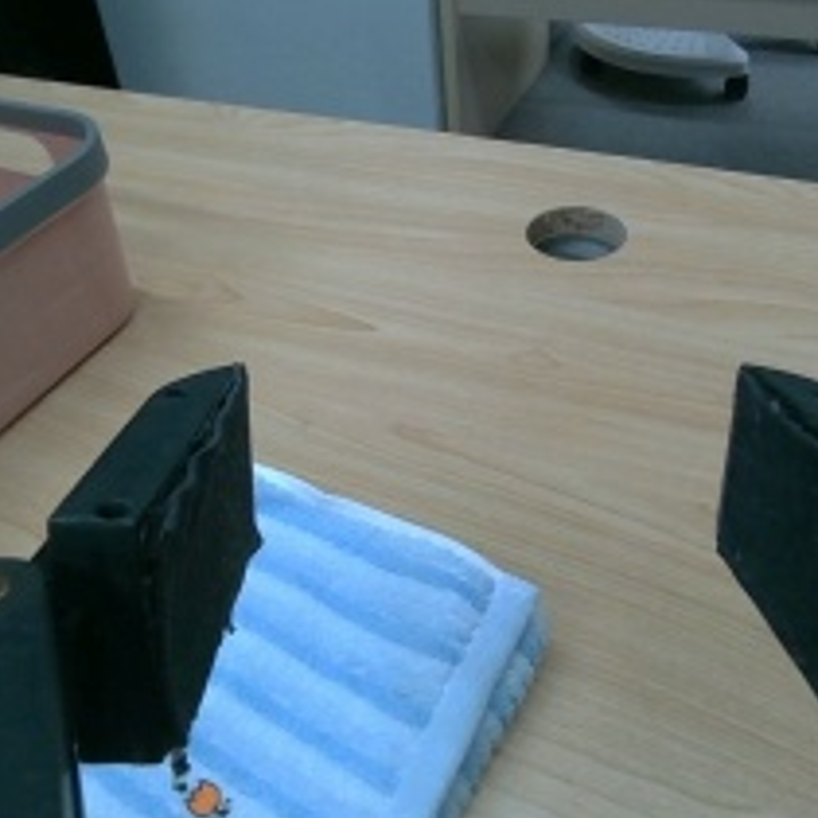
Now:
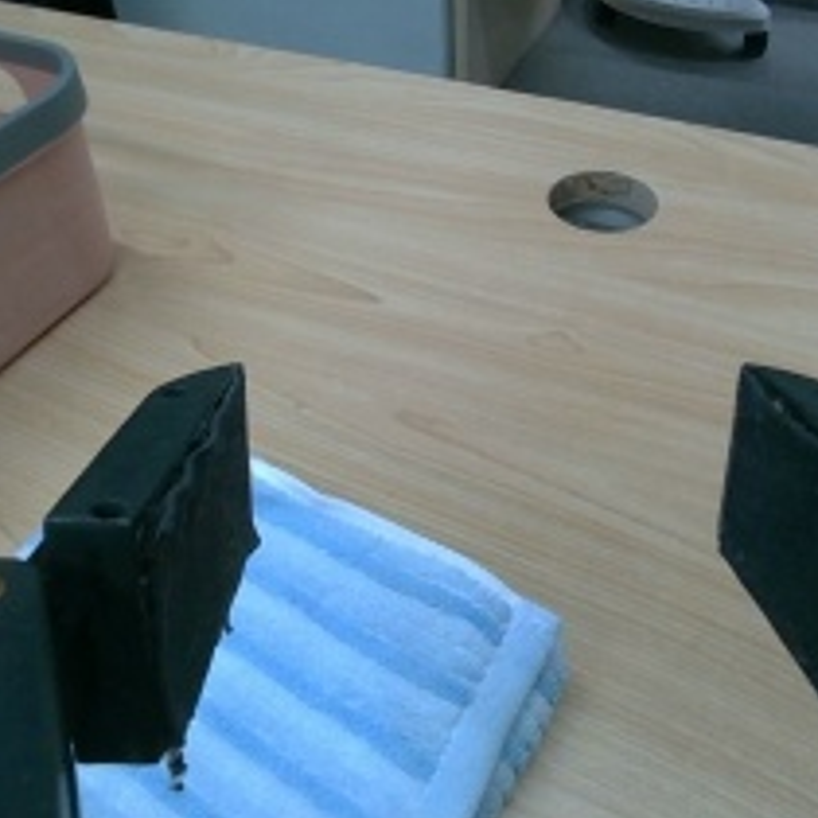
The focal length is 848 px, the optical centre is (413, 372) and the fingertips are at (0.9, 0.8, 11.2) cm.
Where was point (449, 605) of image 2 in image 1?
[440, 580]
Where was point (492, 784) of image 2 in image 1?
[481, 732]
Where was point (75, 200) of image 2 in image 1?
[99, 251]
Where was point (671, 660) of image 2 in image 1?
[642, 627]
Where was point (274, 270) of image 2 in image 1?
[278, 307]
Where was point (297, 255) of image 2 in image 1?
[299, 292]
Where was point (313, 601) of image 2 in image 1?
[321, 586]
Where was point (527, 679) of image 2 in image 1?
[509, 640]
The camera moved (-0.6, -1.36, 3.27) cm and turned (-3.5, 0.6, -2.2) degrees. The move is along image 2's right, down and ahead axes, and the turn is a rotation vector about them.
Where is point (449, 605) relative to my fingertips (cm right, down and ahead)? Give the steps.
In image 1: (440, 580)
Lens distortion: small
Corrected for the turn = (440, 580) rotated by (3.5, -0.6, 2.2) degrees = (424, 526)
Shift in y = 526 - 605 = -79 px
Pixels from centre = 526 - 372 = 154 px
Depth = (focal length × move down - pixels from centre × move ahead) / shift = (848 × (-1.36) - 154 × 3.27) / (-79) = (-1153.28 - 503.58) / (-79) = -1656.86 / (-79) = 21.0 cm
Right of the camera = (x - centre x) × depth / focal length = (449 - 413) × 21.0 / 848 = 0.9 cm
Down from the camera = (y - centre y) × depth / focal length = (605 - 372) × 21.0 / 848 = 5.8 cm
Offset = (right, down, depth) - fingertips = (0.9, 5.8, 21.0) - (0.9, 0.8, 11.2) = (0.0, 5.0, 9.8) cm
Between the fingers? no
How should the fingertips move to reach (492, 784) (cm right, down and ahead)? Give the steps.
In image 1: (481, 732)
Lens distortion: small
Corrected for the turn = (481, 732) rotated by (3.5, -0.6, 2.2) degrees = (458, 674)
Shift in y = 674 - 784 = -110 px
Pixels from centre = 674 - 372 = 302 px
Depth = (focal length × move down - pixels from centre × move ahead) / shift = (848 × (-1.36) - 302 × 3.27) / (-110) = (-1153.28 - 987.54) / (-110) = -2140.82 / (-110) = 19.5 cm
Right of the camera = (x - centre x) × depth / focal length = (492 - 413) × 19.5 / 848 = 1.8 cm
Down from the camera = (y - centre y) × depth / focal length = (784 - 372) × 19.5 / 848 = 9.5 cm
Offset = (right, down, depth) - fingertips = (1.8, 9.5, 19.5) - (0.9, 0.8, 11.2) = (0.9, 8.7, 8.3) cm
Between the fingers? no
